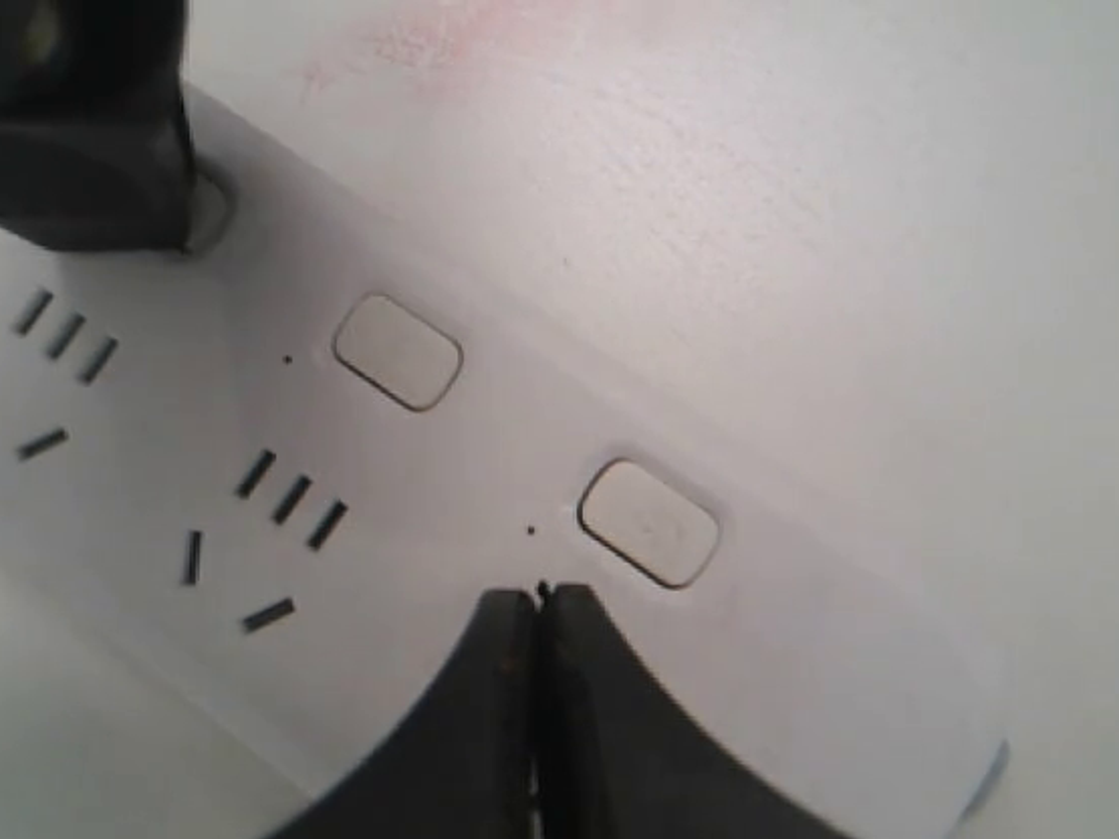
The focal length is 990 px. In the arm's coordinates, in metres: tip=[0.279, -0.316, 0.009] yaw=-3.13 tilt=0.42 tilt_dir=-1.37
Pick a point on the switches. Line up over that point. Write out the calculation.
Switches: pixel (648, 523)
Spot straight below the gripper: (559, 658)
Offset right in the picture ≈ 0.014 m
Offset up in the picture ≈ 0.021 m
Picture right, in the arm's axes = (cos(yaw), sin(yaw)) = (cos(-3.13), sin(-3.13)) = (-1.000, -0.012)
Picture up, in the arm's axes = (-sin(yaw), cos(yaw)) = (0.012, -1.000)
Move = offset right × picture right + offset up × picture up = 0.014 × (-1.000, -0.012) + 0.021 × (0.012, -1.000) = (-0.014, -0.021) m
Goal = tip + move = (0.279, -0.316) + (-0.014, -0.021) = (0.265, -0.337) m
Length of the move = √((-0.014)² + (-0.021)²) = 0.025 m
Lined up to begin with (within 0.02 m)? 0.025 ≥ 0.02, so no
